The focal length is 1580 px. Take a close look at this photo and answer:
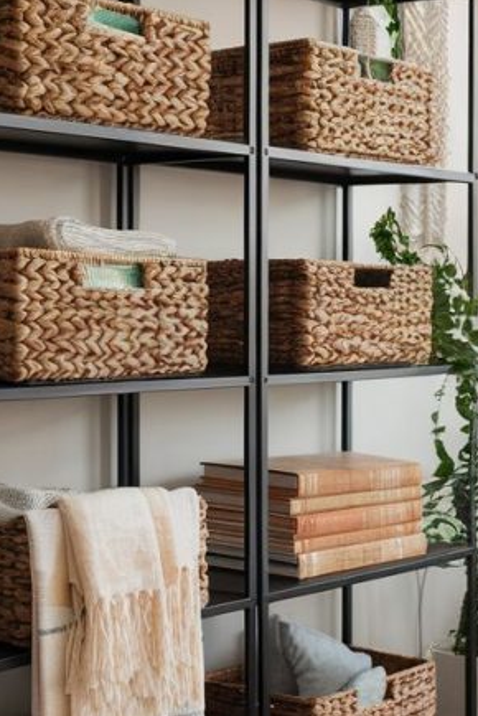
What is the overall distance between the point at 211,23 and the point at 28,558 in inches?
53.9

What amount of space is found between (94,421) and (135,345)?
0.46 m

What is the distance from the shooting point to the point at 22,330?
2.47m

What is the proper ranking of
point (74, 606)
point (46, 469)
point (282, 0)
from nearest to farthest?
point (74, 606)
point (46, 469)
point (282, 0)

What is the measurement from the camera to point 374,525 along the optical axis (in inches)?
128

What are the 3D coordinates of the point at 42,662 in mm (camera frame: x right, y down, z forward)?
(-304, 471, 2448)

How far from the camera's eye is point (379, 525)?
326 centimetres

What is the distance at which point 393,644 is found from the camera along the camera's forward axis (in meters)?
3.90

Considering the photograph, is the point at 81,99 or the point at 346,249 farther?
the point at 346,249

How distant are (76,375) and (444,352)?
1.14 meters

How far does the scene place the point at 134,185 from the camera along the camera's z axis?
3136mm

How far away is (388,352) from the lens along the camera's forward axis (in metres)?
3.27

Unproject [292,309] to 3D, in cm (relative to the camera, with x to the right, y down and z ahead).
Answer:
(11, -9, 309)

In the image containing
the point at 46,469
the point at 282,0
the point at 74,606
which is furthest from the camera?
the point at 282,0

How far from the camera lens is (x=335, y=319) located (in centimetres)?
314

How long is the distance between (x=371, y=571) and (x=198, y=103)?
40.4 inches

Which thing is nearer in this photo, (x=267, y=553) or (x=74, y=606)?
(x=74, y=606)

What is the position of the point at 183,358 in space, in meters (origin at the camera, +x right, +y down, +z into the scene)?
(-0.10, 0.00, 2.77)

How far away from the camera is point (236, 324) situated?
3.07 m

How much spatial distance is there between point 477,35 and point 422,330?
0.73m

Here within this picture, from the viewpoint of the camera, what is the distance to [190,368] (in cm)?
279

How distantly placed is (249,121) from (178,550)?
32.2 inches

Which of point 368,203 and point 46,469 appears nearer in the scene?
point 46,469
